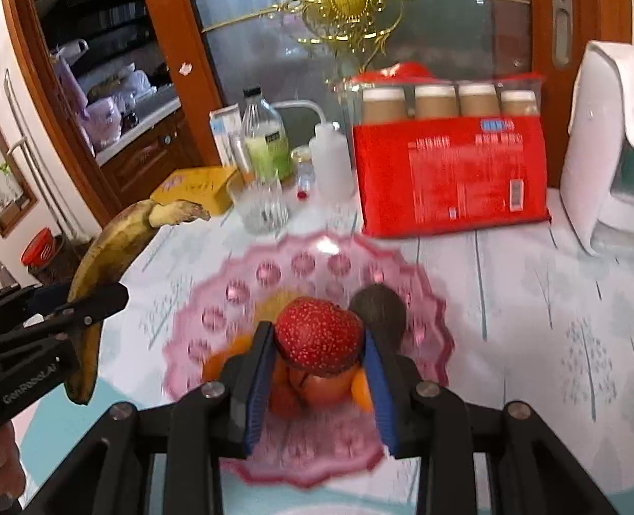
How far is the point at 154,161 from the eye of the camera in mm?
1368

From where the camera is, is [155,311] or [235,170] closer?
[155,311]

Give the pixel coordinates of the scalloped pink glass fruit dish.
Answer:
(317, 270)

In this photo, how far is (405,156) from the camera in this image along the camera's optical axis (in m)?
0.357

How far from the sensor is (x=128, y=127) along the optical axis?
3.946 feet

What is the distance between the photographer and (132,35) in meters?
1.433

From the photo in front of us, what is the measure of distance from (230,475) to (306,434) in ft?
0.311

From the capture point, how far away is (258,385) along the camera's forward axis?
0.085m

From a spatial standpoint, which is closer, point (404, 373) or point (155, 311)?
point (404, 373)

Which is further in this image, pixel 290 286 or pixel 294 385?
pixel 290 286

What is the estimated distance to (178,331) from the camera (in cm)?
30.3

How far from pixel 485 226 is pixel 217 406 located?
44.7 centimetres

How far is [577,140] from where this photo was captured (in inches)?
12.19

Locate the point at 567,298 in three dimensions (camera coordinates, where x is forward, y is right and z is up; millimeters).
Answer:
(300, 316, -54)

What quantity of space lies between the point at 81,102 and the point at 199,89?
2.658ft

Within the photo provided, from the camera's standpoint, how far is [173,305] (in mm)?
419

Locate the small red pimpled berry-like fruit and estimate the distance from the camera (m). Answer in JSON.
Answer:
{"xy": [318, 335], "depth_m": 0.105}

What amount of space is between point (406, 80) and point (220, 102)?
0.413 metres

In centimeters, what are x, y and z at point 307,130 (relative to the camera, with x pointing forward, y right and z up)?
(54.8, -1.9, 23.5)
